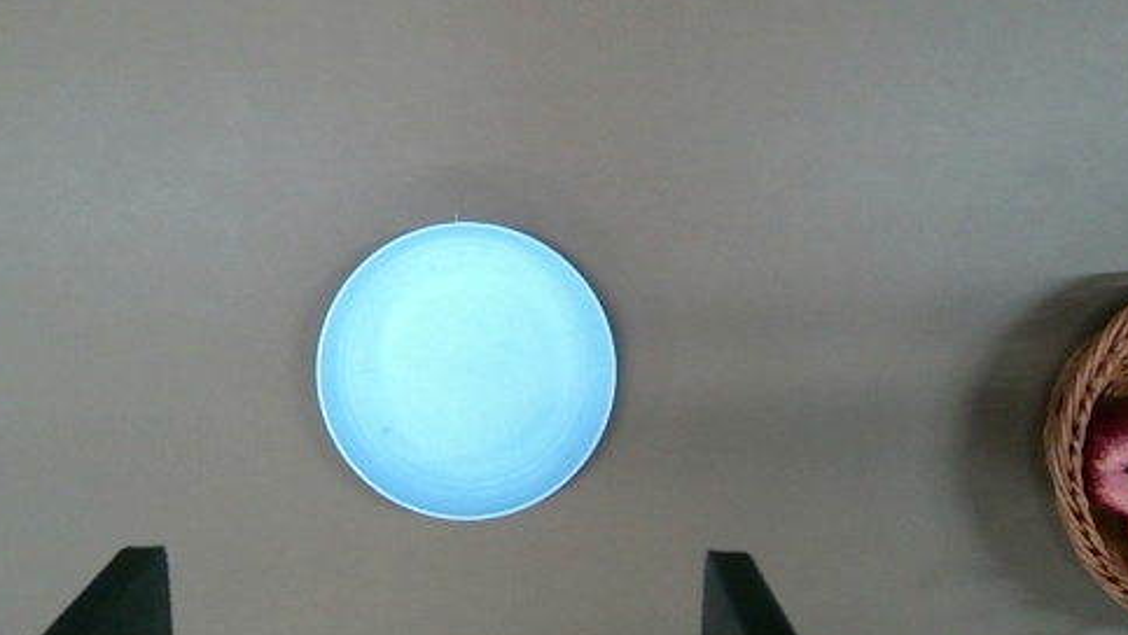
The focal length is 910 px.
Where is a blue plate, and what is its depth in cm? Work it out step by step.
Position in the image: (468, 346)
Edges: (318, 371), (615, 371)
Size in pixels = 615 − 318 = 297 px
Actual size ≈ 19.8 cm
Depth = focal length × actual size ÷ size in pixels = 910 × 19.8 ÷ 297 = 60.7 cm
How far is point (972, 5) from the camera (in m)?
0.620
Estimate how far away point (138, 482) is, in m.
0.630
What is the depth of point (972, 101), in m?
0.621
